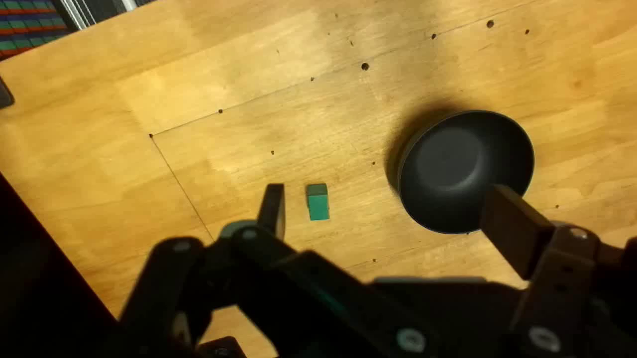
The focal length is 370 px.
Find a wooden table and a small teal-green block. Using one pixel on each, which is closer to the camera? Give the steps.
Wooden table: at (239, 60), depth ~ 47.1 cm
Small teal-green block: at (318, 203), depth ~ 52.8 cm
Depths: 47.1 < 52.8
Answer: wooden table
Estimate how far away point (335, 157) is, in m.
0.535
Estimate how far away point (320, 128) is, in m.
0.514
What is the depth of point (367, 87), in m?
0.493
